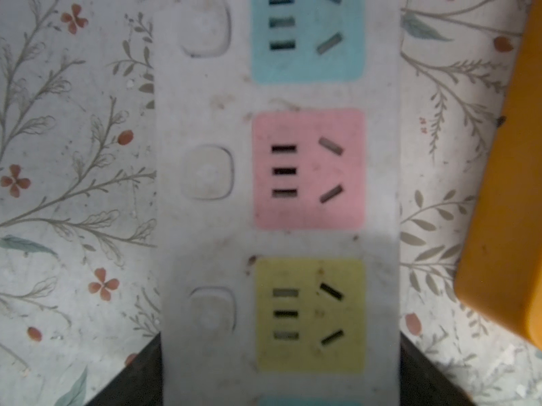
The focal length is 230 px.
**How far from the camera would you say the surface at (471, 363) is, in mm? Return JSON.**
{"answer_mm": 96}

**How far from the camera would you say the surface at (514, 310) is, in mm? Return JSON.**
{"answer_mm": 70}

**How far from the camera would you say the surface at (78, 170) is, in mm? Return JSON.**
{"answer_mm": 109}

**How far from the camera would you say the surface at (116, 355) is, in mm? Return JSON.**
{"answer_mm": 110}

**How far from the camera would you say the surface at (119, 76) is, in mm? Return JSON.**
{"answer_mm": 106}

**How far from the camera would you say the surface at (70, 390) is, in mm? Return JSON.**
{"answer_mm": 112}

